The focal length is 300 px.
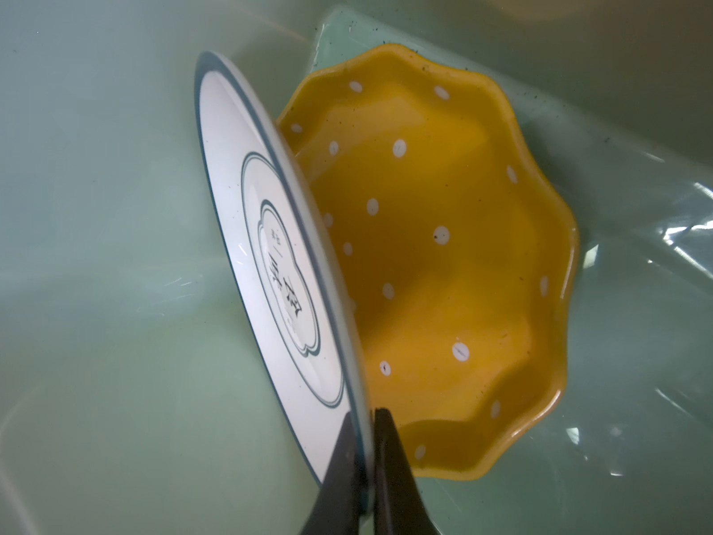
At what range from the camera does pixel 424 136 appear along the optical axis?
0.131 metres

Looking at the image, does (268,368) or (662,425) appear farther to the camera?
(268,368)

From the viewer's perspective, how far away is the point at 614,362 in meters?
0.109

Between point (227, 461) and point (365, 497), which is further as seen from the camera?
point (227, 461)

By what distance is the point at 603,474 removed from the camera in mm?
118

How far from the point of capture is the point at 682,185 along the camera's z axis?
90 mm

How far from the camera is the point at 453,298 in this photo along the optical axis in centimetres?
13.8

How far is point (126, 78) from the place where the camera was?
138mm

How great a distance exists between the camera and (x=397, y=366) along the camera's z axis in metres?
0.165

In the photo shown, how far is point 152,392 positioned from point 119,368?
24mm

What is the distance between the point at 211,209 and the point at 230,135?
86mm

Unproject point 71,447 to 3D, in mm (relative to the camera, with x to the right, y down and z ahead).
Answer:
(-136, 80, 151)

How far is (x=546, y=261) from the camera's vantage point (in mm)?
107

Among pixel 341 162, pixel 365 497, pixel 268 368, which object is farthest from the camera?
pixel 268 368

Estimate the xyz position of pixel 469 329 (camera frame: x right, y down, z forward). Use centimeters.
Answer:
(5.2, 2.6, 13.5)

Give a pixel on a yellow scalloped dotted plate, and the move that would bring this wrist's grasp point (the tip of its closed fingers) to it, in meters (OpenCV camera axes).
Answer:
[443, 277], offset (0.039, -0.043, 0.044)

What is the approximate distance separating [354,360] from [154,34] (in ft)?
0.532

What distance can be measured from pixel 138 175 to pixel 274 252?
0.311 feet
